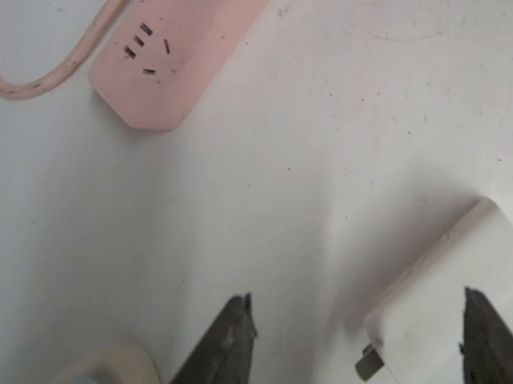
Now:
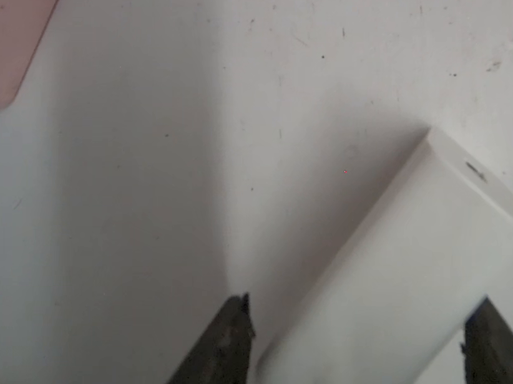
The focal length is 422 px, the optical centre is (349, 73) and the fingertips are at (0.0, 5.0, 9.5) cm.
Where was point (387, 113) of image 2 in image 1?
[450, 179]
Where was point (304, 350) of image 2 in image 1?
[398, 315]
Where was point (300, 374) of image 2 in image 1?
[395, 328]
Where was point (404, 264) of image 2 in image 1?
[449, 289]
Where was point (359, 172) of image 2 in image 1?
[426, 218]
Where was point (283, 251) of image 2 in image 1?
[363, 266]
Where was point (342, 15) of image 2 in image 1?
[426, 107]
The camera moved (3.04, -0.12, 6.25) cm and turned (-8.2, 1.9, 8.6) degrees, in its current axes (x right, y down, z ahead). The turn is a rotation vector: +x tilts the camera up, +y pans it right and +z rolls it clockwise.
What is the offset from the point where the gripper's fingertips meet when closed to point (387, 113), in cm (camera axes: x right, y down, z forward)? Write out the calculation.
In image 1: (450, 179)
Lens distortion: small
Without the rotation = (450, 179) rotated by (8.2, -1.9, -8.6) degrees = (443, 102)
Disparity in x = 443 - 387 = 56 px
Pixels from centre = 443 - 349 = 94 px
Depth = (focal length · move right - pixels from centre · move ahead) / disparity = (422 · 3.04 - 94 · 6.25) / 56 = (1282.88 - 587.5) / 56 = 695.38 / 56 = 12.4 cm
Right of the camera = (x - centre x) · depth / focal length = (387 - 349) · 12.4 / 422 = 1.1 cm
Down from the camera = (y - centre y) · depth / focal length = (113 - 73) · 12.4 / 422 = 1.2 cm
From the fingertips = (right, down, depth) - fingertips = (1.1, 1.2, 12.4) - (0.0, 5.0, 9.5) = (1.1, -3.8, 2.9) cm
If I closed now, would that point be between the fingertips? no
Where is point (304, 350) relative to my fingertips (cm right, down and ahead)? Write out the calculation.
In image 1: (398, 315)
Lens distortion: small
Without the rotation = (398, 315) rotated by (8.2, -1.9, -8.6) degrees = (410, 232)
Disparity in y = 232 - 350 = -118 px
Pixels from centre = 232 - 73 = 159 px
Depth = (focal length · move down - pixels from centre · move ahead) / disparity = (422 · (-0.12) - 159 · 6.25) / (-118) = (-50.64 - 993.75) / (-118) = -1044.39 / (-118) = 8.9 cm
Right of the camera ≈ -0.9 cm
Down from the camera ≈ 5.5 cm
From the fingertips = (right, down, depth) - fingertips = (-0.9, 5.5, 8.9) - (0.0, 5.0, 9.5) = (-0.9, 0.5, -0.6) cm
If I closed now, would that point be between the fingertips? yes
